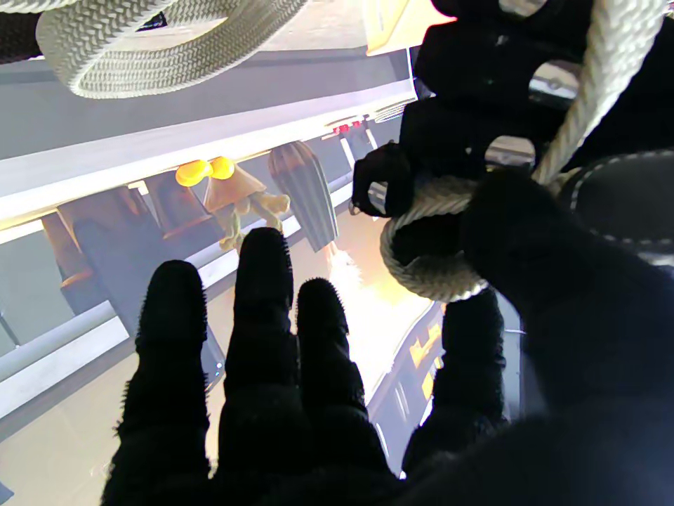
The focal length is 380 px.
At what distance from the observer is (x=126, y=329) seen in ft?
1.291

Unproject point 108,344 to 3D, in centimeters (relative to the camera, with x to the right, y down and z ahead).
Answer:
(-23.1, 9.2, 37.8)

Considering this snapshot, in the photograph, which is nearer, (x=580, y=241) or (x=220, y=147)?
(x=580, y=241)

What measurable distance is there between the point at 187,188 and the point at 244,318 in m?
0.422

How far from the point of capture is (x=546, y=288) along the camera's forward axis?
0.222ft

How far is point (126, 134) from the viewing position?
0.425 m

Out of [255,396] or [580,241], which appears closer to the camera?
[580,241]

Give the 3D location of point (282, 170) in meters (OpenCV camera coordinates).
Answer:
(-0.091, -0.137, 0.632)

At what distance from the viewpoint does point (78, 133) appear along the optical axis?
1.262 ft

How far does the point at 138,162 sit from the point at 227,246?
14.9 centimetres

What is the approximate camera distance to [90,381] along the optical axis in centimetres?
36.0

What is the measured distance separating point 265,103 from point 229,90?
6.9cm

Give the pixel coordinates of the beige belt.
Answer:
[431,270]

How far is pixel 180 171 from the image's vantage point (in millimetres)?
474

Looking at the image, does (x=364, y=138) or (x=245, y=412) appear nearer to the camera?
(x=245, y=412)

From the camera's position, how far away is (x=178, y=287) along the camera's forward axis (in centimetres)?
11.0

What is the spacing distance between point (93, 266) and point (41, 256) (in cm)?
4.5

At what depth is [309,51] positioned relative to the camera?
73.8cm
